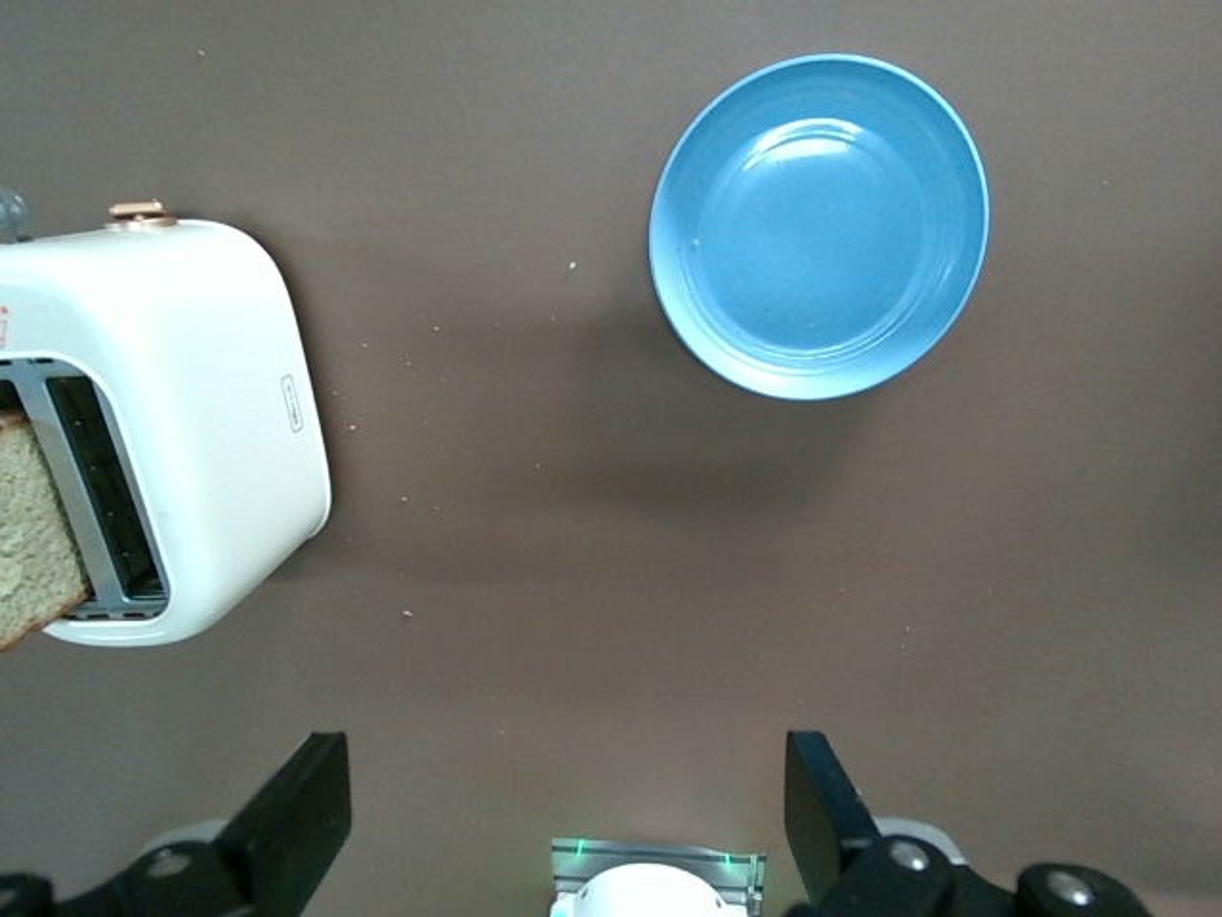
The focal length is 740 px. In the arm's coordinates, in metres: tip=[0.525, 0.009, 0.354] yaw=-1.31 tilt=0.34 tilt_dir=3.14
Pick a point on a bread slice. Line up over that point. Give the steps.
Bread slice: at (44, 581)
Going straight down, the gripper lands at: (649, 343)
Offset right in the image ≈ -0.313 m
Offset up in the image ≈ -0.085 m
Image right, in the arm's axes = (cos(yaw), sin(yaw)) = (cos(-1.31), sin(-1.31)) = (0.258, -0.966)
Image up, in the arm's axes = (-sin(yaw), cos(yaw)) = (0.966, 0.258)
Move = offset right × image right + offset up × image up = -0.313 × (0.258, -0.966) + (-0.085) × (0.966, 0.258) = (-0.163, 0.280) m
Goal = tip + move = (0.525, 0.009) + (-0.163, 0.280) = (0.362, 0.289) m
Length of the move = √((-0.163)² + 0.280²) = 0.324 m
Lined up before the move (within 0.02 m)? 0.324 ≥ 0.02, so no
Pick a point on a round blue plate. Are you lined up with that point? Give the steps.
Round blue plate: at (821, 218)
Going straight down, the gripper lands at: (649, 343)
Offset right in the image ≈ 0.105 m
Offset up in the image ≈ 0.080 m
Image right, in the arm's axes = (cos(yaw), sin(yaw)) = (cos(-1.31), sin(-1.31)) = (0.258, -0.966)
Image up, in the arm's axes = (-sin(yaw), cos(yaw)) = (0.966, 0.258)
Move = offset right × image right + offset up × image up = 0.105 × (0.258, -0.966) + 0.080 × (0.966, 0.258) = (0.104, -0.081) m
Goal = tip + move = (0.525, 0.009) + (0.104, -0.081) = (0.629, -0.072) m
Length of the move = √(0.104² + (-0.081)²) = 0.132 m
Lined up (within 0.02 m)? 0.132 ≥ 0.02, so no
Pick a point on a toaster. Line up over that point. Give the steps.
Toaster: at (155, 358)
Going straight down, the gripper lands at: (649, 343)
Offset right in the image ≈ -0.241 m
Offset up in the image ≈ 0.029 m, after correcting for the viewing angle (in raw pixels, the point is below the landing spot)
Image right, in the arm's axes = (cos(yaw), sin(yaw)) = (cos(-1.31), sin(-1.31)) = (0.258, -0.966)
Image up, in the arm's axes = (-sin(yaw), cos(yaw)) = (0.966, 0.258)
Move = offset right × image right + offset up × image up = -0.241 × (0.258, -0.966) + 0.029 × (0.966, 0.258) = (-0.034, 0.240) m
Goal = tip + move = (0.525, 0.009) + (-0.034, 0.240) = (0.491, 0.249) m
Length of the move = √((-0.034)² + 0.240²) = 0.242 m
Lined up before the move (within 0.02 m)? 0.242 ≥ 0.02, so no
